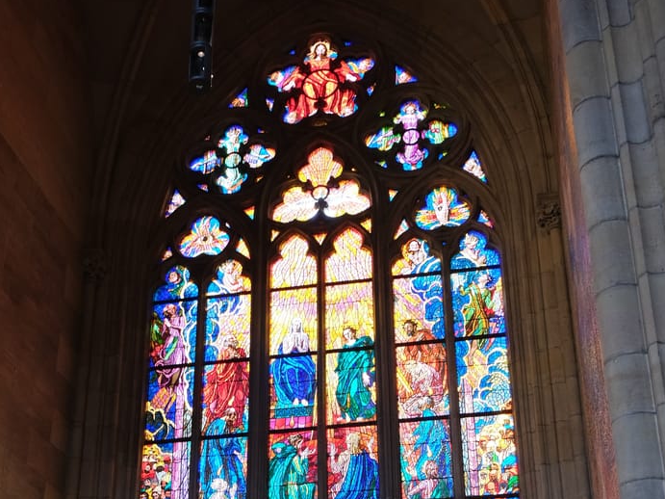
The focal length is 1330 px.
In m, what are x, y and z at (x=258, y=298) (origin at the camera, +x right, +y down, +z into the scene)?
(-0.75, 0.49, 13.49)

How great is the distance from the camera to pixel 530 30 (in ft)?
45.0

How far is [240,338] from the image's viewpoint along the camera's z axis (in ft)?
43.9

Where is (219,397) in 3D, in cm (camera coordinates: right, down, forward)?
(-111, 146, 1309)

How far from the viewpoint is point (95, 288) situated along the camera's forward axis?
13.4m

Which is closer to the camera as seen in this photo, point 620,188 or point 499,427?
point 620,188

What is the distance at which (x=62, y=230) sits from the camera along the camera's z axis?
1316 cm

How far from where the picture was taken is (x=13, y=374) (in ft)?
38.1

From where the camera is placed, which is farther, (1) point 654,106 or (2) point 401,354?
(2) point 401,354

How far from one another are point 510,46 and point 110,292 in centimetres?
482

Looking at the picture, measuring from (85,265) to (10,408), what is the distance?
2.34 meters

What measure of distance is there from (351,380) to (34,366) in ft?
9.88

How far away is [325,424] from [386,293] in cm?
147

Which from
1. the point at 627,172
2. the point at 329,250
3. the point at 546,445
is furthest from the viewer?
the point at 329,250

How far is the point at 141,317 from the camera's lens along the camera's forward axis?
44.4 feet

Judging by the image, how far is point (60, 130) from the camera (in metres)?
13.4

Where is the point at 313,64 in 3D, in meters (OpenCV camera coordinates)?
(-0.22, -2.08, 14.93)

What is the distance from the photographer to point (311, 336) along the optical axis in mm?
13213

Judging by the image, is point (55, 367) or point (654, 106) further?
point (55, 367)

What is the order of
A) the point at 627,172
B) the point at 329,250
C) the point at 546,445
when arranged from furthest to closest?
the point at 329,250 → the point at 546,445 → the point at 627,172

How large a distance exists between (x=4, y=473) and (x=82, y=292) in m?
2.67

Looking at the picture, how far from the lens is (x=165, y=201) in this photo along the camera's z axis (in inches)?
563

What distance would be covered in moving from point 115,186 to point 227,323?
198 centimetres
